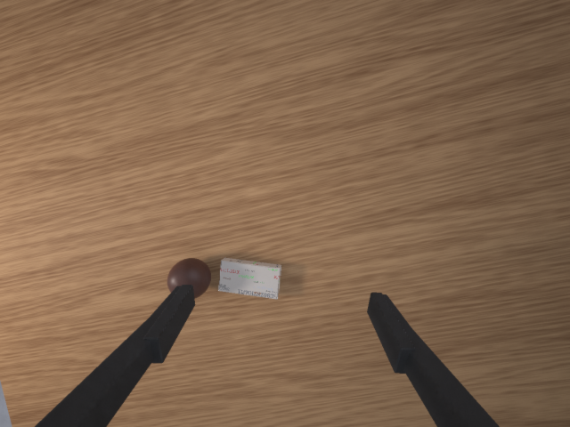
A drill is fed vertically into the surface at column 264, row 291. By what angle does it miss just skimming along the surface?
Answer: 90 degrees
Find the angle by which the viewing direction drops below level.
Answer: 84 degrees
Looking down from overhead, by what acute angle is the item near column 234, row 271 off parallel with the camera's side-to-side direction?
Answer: 6 degrees
